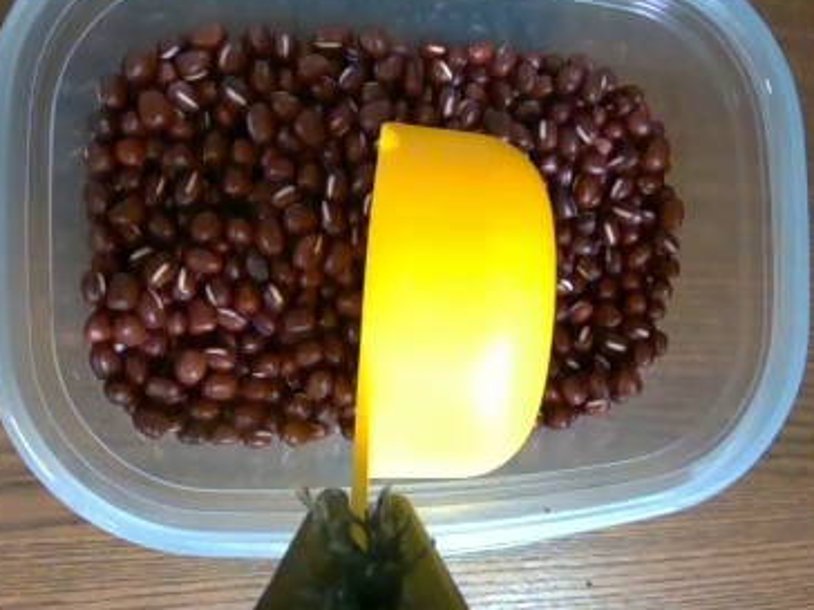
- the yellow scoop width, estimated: 1 inch
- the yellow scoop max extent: 2 inches
